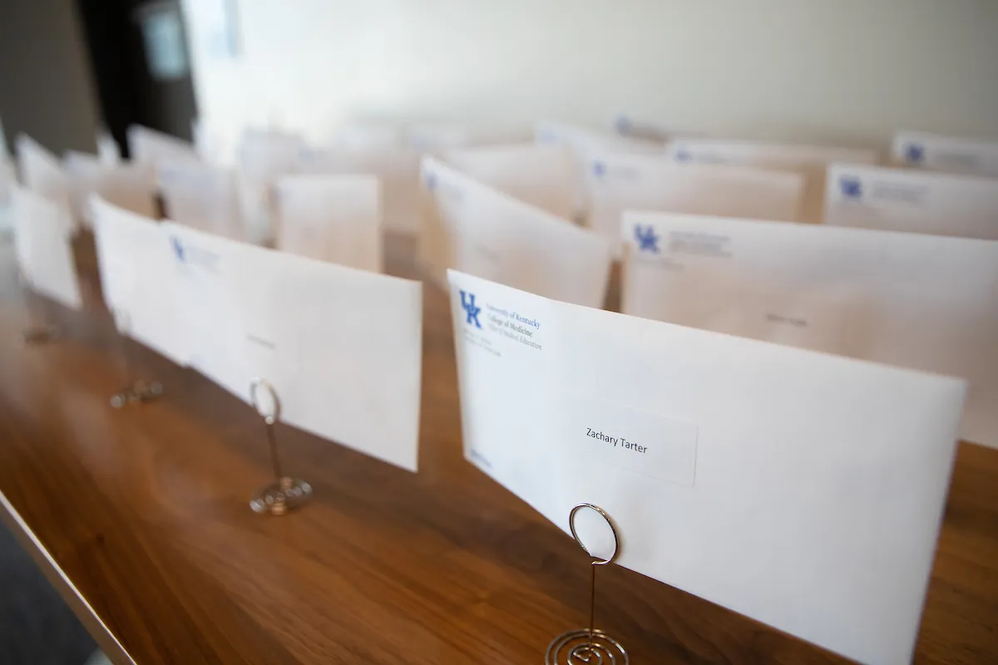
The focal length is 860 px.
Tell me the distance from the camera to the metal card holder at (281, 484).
about 56.9 cm
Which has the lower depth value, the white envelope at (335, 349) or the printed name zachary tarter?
the printed name zachary tarter
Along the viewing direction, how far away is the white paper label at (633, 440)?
about 38.7 cm
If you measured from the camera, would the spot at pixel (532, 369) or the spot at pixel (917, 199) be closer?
the spot at pixel (532, 369)
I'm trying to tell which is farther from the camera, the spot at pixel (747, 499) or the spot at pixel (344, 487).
the spot at pixel (344, 487)
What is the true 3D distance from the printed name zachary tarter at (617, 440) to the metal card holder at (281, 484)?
about 27.0 cm
